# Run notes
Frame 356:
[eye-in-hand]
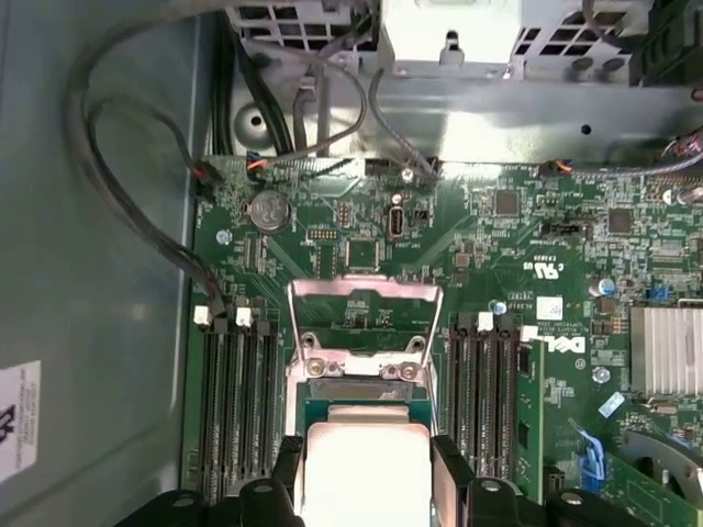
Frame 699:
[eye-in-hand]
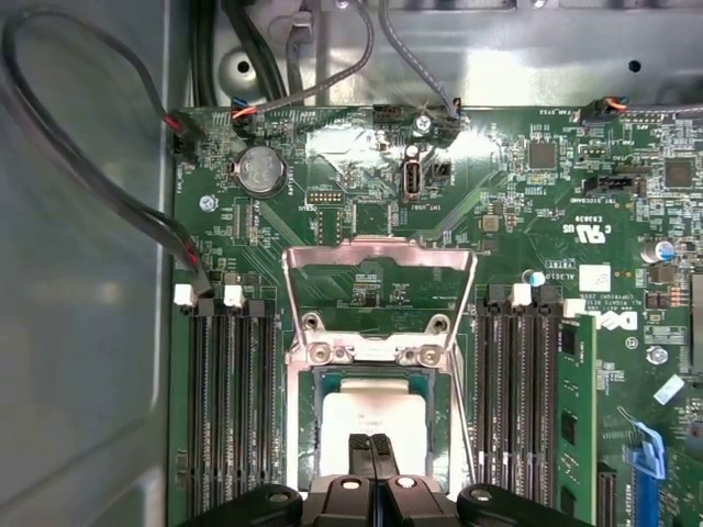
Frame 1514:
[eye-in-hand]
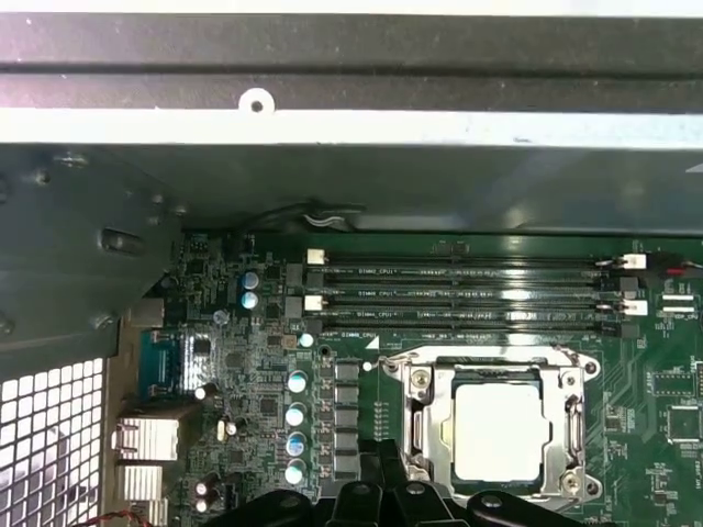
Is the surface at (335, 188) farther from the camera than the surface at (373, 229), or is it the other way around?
surface at (373, 229)

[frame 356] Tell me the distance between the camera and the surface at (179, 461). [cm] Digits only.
22.3

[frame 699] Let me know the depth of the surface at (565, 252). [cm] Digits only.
18.7

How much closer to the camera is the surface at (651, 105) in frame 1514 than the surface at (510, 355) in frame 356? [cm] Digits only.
15.3

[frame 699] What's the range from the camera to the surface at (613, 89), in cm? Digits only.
20.1

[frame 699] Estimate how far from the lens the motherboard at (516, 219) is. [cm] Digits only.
18.8

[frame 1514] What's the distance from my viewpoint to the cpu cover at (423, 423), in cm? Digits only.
19.7

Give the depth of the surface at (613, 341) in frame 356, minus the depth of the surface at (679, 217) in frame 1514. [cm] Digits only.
4.8

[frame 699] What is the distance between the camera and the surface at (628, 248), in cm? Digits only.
18.5

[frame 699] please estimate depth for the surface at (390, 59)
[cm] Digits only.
20.6

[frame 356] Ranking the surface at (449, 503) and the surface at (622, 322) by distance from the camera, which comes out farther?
surface at (622, 322)

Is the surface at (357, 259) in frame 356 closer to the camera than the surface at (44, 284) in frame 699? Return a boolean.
false

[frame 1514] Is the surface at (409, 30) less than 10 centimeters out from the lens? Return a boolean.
true

